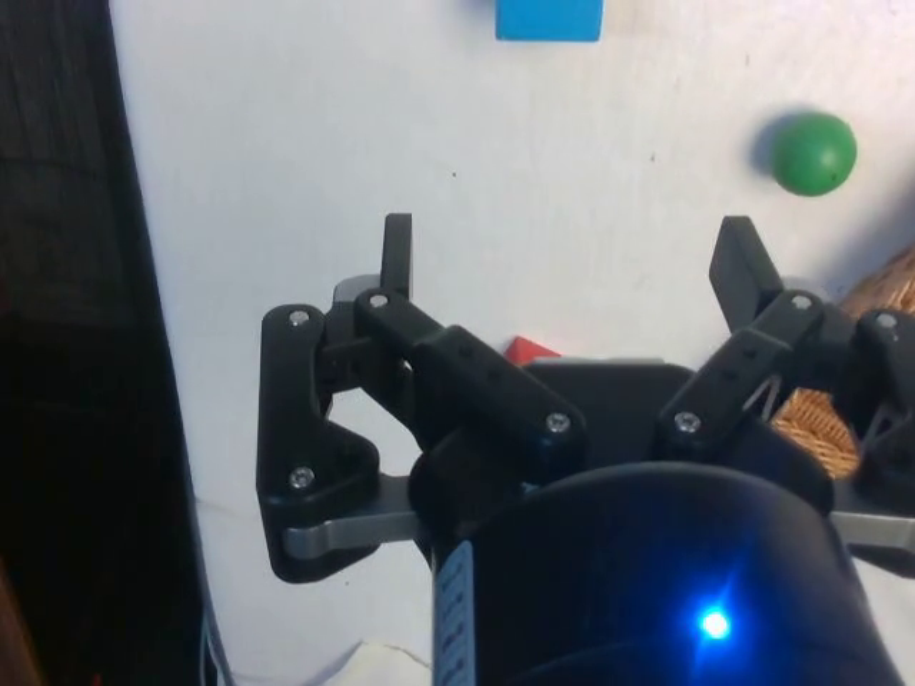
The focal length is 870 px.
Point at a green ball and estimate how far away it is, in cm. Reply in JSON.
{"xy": [815, 152], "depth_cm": 45.1}
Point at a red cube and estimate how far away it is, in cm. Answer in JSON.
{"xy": [532, 348], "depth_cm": 57.9}
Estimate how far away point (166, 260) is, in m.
0.551
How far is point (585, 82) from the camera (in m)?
0.469
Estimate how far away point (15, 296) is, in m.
1.520
